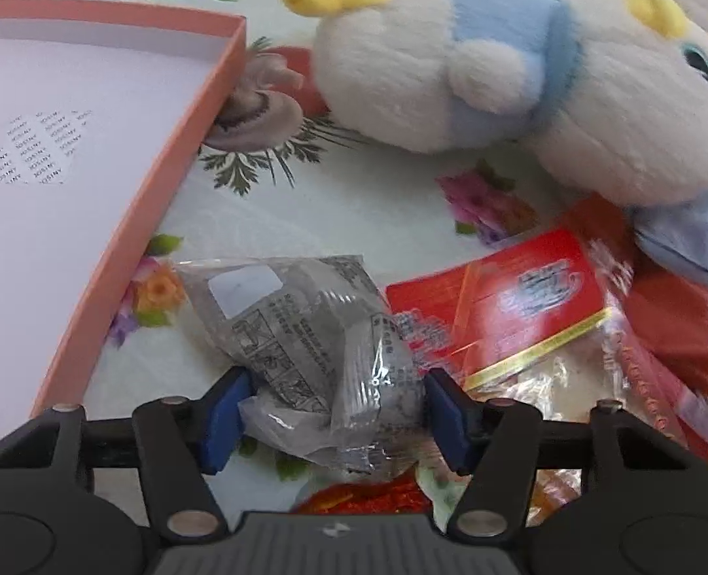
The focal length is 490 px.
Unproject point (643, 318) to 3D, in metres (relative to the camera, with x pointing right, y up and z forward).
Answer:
(0.146, -0.017, 0.215)

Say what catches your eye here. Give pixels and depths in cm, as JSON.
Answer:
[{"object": "pink box lid", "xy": [12, 160], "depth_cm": 19.2}]

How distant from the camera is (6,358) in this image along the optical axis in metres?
0.152

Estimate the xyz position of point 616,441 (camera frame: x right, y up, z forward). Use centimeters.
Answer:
(5.1, -3.1, 8.2)

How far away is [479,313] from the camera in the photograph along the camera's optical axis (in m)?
0.188

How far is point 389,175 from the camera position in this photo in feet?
0.778

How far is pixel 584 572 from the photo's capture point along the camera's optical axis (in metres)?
0.049

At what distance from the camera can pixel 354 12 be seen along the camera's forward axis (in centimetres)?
18.2

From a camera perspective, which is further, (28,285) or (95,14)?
(95,14)

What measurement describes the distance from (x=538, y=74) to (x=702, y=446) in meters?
0.191

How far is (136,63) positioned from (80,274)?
0.444 feet

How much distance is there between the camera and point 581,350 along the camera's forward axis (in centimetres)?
19.1

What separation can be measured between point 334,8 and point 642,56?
0.438ft

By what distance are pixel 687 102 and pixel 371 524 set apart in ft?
0.661

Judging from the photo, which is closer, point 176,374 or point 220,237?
point 176,374

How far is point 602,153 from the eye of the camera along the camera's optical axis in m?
0.183

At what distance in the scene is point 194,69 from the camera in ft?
0.782

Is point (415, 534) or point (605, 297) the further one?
point (605, 297)
